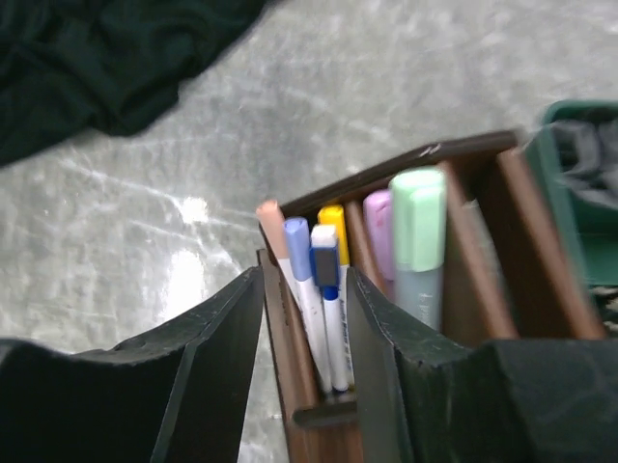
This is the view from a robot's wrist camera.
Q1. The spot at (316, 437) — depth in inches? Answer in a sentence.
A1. Relative to the camera, the spot at (316, 437) sits at a depth of 6.8 in.

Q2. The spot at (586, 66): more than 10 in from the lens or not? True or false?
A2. true

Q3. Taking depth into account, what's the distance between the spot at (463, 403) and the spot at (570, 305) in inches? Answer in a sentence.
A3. The real-world distance between the spot at (463, 403) and the spot at (570, 305) is approximately 5.7 in.

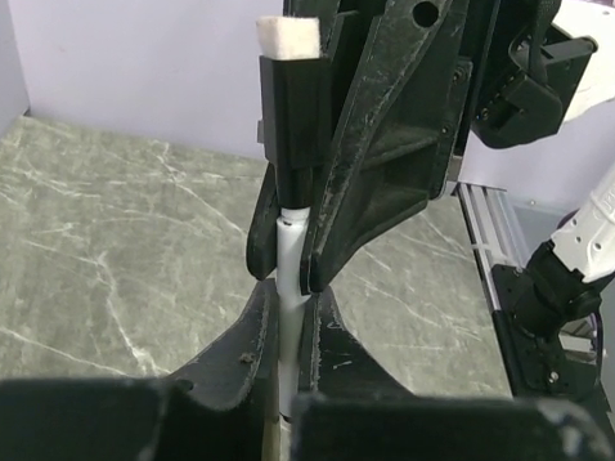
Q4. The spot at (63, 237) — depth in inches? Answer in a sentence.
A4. Relative to the camera, the spot at (63, 237) sits at a depth of 24.5 in.

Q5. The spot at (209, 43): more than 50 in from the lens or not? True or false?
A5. false

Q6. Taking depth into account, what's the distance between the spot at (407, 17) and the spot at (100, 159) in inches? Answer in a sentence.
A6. The real-world distance between the spot at (407, 17) and the spot at (100, 159) is approximately 26.9 in.

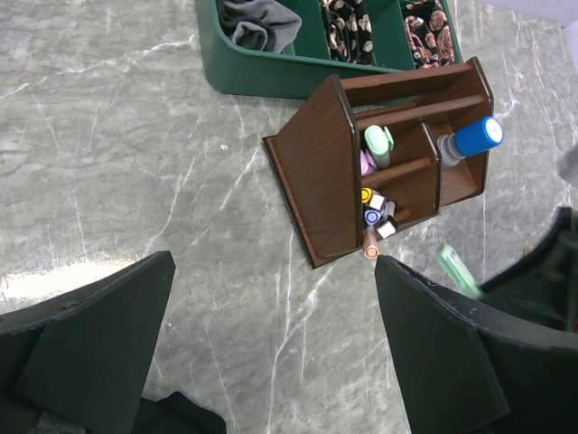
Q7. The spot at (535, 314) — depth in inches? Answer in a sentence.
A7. Relative to the camera, the spot at (535, 314) sits at a depth of 12.5 in.

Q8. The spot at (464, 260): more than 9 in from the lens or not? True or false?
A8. true

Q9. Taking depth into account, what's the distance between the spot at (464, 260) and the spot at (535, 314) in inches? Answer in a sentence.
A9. The real-world distance between the spot at (464, 260) and the spot at (535, 314) is approximately 6.2 in.

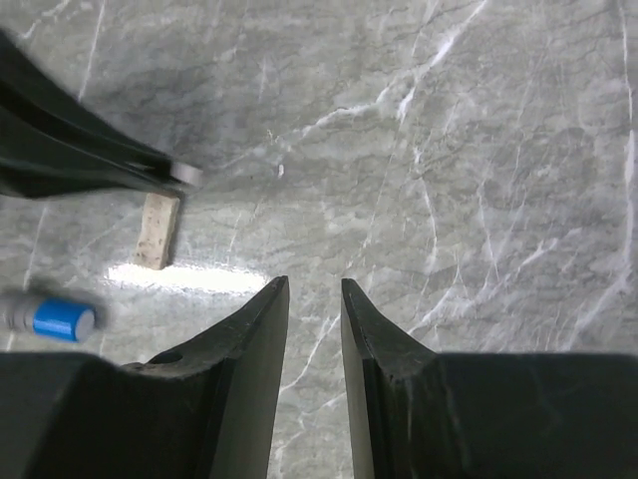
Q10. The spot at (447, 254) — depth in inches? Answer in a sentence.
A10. Relative to the camera, the spot at (447, 254) sits at a depth of 10.4 in.

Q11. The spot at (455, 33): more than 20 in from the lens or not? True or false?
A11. false

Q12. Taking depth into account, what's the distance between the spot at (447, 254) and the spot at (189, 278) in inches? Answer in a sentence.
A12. The real-world distance between the spot at (447, 254) and the spot at (189, 278) is approximately 7.3 in.

